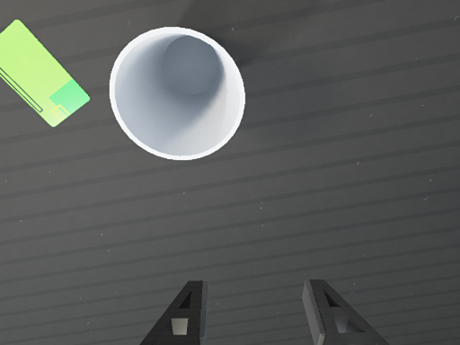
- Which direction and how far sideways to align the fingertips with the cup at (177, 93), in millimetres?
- 55 millimetres to the left
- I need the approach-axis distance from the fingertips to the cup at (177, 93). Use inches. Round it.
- about 9 inches
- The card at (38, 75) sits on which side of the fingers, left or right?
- left
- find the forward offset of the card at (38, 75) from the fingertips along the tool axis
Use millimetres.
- about 234 millimetres
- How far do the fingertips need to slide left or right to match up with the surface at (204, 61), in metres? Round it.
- 0.03 metres to the left
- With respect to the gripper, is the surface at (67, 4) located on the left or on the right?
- left
